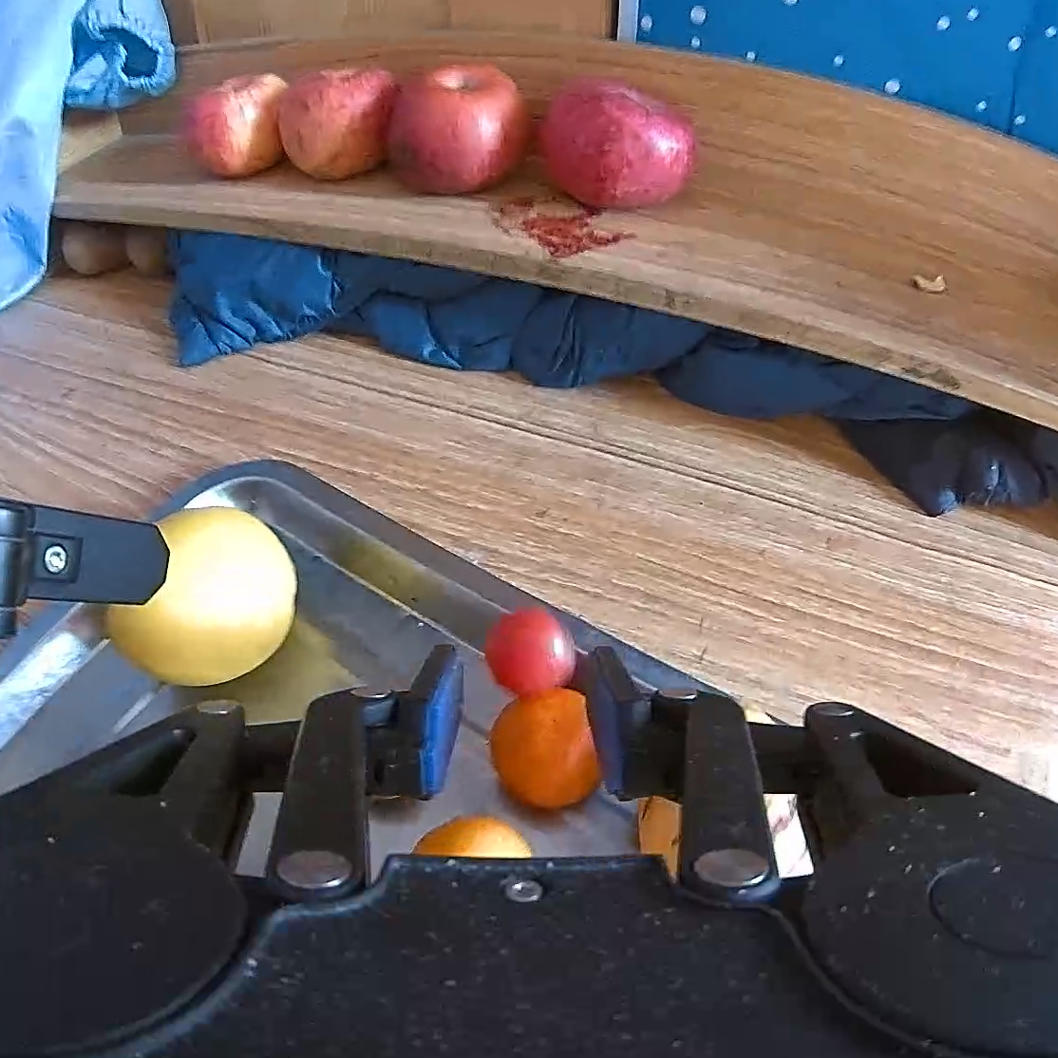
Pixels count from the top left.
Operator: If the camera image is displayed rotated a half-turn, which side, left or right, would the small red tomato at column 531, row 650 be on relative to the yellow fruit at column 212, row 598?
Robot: Left
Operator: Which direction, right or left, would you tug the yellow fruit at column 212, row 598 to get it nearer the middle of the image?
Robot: Right
